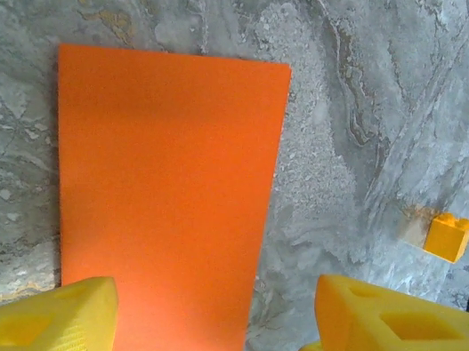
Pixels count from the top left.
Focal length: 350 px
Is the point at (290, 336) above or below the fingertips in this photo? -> below
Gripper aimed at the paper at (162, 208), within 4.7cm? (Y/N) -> Y
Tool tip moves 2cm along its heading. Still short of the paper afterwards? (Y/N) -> Y
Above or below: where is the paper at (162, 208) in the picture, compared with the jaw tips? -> above
